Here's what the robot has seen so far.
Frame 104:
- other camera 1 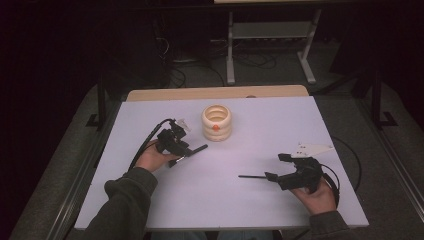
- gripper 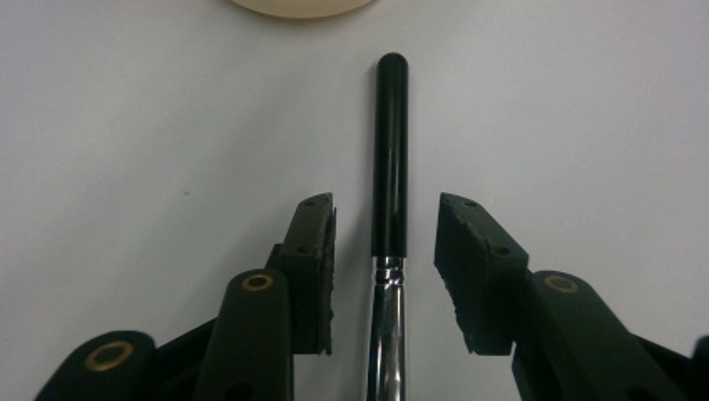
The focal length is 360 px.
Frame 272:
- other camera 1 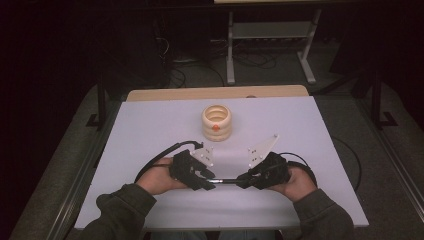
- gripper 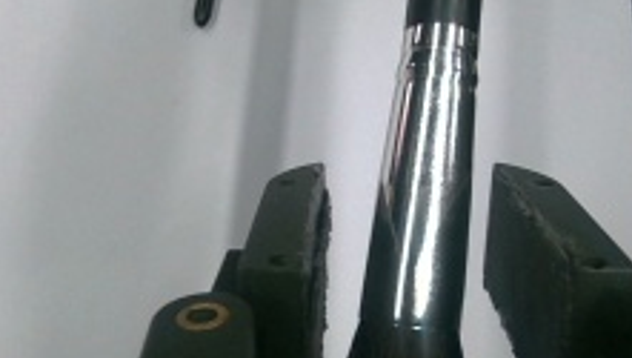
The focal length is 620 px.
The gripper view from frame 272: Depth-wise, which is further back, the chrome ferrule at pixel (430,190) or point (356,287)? point (356,287)
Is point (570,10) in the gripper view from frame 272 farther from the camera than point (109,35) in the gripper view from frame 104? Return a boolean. true
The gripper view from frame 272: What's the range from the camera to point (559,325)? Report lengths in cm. 7.4 cm
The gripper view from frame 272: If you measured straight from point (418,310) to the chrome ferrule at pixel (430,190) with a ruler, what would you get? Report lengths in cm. 1.7 cm
